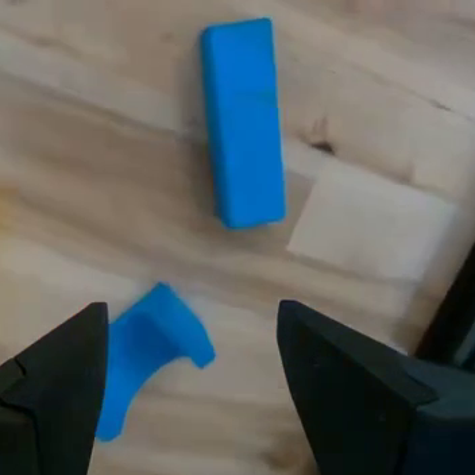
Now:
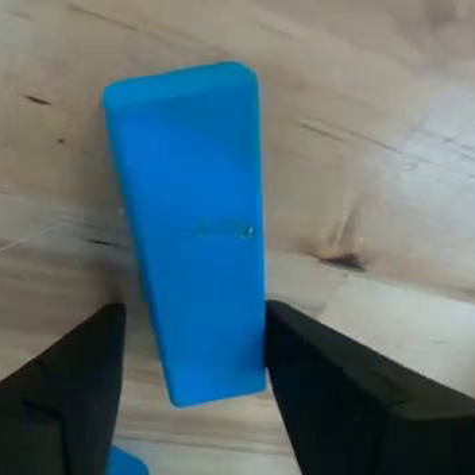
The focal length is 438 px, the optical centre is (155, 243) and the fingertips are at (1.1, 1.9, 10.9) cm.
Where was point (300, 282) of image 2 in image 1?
[299, 161]
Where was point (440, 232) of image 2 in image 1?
[375, 133]
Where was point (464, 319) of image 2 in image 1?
[404, 198]
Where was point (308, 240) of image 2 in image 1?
[300, 130]
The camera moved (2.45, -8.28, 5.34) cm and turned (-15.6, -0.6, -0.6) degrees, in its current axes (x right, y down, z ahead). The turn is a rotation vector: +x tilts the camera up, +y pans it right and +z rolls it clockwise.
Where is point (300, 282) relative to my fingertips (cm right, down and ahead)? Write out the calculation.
Match in image 1: (299, 161)
Lens distortion: small
Corrected for the turn = (299, 161) rotated by (15.6, 0.6, 0.6) degrees = (320, 29)
Disparity in y = 29 - 282 = -253 px
Pixels from centre = 29 - 243 = -214 px
Depth = (focal length × move down - pixels from centre × move ahead) / disparity = (438 × (-8.28) - (-214) × 5.34) / (-253) = (-3626.64 - (-1142.76)) / (-253) = -2483.88 / (-253) = 9.8 cm
Right of the camera = (x - centre x) × depth / focal length = (300 - 155) × 9.8 / 438 = 3.2 cm
Down from the camera = (y - centre y) × depth / focal length = (282 - 243) × 9.8 / 438 = 0.9 cm
From the fingertips = (right, down, depth) - fingertips = (3.2, 0.9, 9.8) - (1.1, 1.9, 10.9) = (2.1, -1.0, -1.1) cm
Between the fingers? maybe
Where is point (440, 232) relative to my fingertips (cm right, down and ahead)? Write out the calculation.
Match in image 1: (375, 133)
Lens distortion: small
Corrected for the turn = (375, 133) rotated by (15.6, 0.6, 0.6) degrees = (409, -5)
Disparity in y = -5 - 232 = -237 px
Pixels from centre = -5 - 243 = -248 px
Depth = (focal length × move down - pixels from centre × move ahead) / disparity = (438 × (-8.28) - (-248) × 5.34) / (-237) = (-3626.64 - (-1324.32)) / (-237) = -2302.32 / (-237) = 9.7 cm
Right of the camera = (x - centre x) × depth / focal length = (440 - 155) × 9.7 / 438 = 6.3 cm
Down from the camera = (y - centre y) × depth / focal length = (232 - 243) × 9.7 / 438 = -0.2 cm
From the fingertips = (right, down, depth) - fingertips = (6.3, -0.2, 9.7) - (1.1, 1.9, 10.9) = (5.2, -2.1, -1.2) cm
Between the fingers? no
